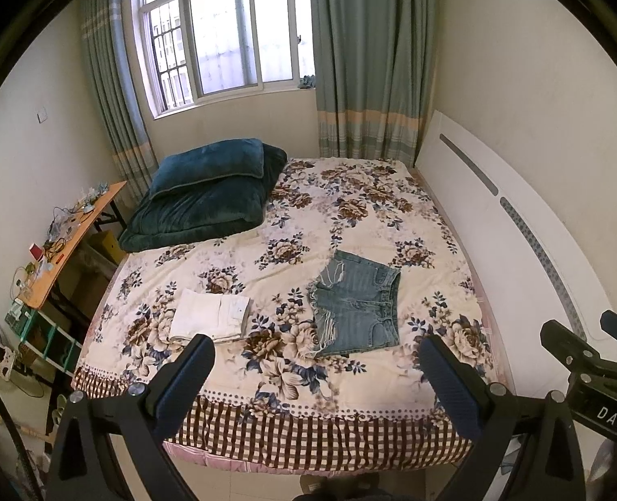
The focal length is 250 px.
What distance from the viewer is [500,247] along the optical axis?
0.799 meters

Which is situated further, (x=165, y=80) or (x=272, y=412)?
(x=165, y=80)

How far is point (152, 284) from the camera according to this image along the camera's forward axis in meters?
0.974

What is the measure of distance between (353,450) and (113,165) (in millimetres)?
2628

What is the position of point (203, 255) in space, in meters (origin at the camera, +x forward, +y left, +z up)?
(1.081, 0.482, -0.021)

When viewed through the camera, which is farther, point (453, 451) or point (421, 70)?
point (421, 70)

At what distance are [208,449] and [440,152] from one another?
182.2 cm

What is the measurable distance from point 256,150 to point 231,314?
2.981 ft

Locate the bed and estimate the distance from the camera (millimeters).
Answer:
(273,377), 687 millimeters

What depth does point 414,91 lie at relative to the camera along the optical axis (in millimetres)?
1326

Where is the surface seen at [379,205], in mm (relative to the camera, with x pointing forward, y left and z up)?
(1253, -371, 236)

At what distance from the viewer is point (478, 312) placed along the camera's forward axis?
78.7cm

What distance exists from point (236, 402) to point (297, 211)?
0.917m

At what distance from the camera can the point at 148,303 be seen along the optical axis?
90.4 centimetres

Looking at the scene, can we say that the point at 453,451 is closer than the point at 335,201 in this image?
Yes

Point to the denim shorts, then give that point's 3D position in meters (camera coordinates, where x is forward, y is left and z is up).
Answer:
[357, 304], at (0.858, -0.172, -0.191)

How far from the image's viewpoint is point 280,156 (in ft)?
5.050

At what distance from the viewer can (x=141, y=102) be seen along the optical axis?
1.459 metres

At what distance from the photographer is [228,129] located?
1.718 meters
